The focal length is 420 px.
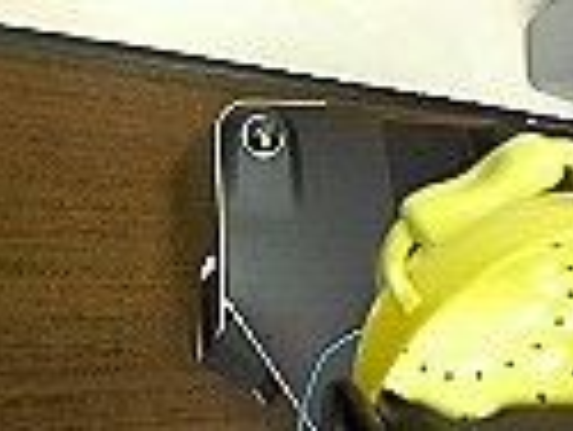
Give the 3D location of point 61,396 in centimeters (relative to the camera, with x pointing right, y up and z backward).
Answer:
(-35.9, -28.9, -65.6)

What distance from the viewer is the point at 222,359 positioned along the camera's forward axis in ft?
1.524

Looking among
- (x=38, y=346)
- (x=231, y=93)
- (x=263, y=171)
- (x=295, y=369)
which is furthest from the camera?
(x=231, y=93)

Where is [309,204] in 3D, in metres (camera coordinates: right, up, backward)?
(0.028, 0.014, -0.510)

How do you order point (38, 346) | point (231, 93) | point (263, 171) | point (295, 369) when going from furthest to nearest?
point (231, 93) > point (38, 346) > point (263, 171) > point (295, 369)

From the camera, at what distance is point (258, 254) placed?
0.472m

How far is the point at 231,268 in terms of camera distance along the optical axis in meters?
0.456

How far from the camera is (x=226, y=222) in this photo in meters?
0.475

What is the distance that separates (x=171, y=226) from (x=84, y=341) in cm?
23.4

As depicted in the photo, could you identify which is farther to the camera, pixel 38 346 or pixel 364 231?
pixel 38 346

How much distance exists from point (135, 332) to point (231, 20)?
0.630 meters

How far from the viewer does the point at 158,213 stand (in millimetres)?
738

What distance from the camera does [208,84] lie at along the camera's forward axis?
2.637ft

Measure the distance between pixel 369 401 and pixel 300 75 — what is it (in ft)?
2.693

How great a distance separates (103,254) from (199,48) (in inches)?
17.08

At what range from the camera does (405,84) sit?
0.950m

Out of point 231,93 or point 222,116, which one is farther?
point 231,93

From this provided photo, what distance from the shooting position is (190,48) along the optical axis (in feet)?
2.647

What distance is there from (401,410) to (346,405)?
26mm

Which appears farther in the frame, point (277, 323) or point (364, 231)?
point (364, 231)

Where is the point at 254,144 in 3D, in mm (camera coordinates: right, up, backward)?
(-39, 86, -503)

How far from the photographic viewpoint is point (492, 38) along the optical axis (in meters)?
1.050

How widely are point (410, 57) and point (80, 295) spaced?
2.793ft
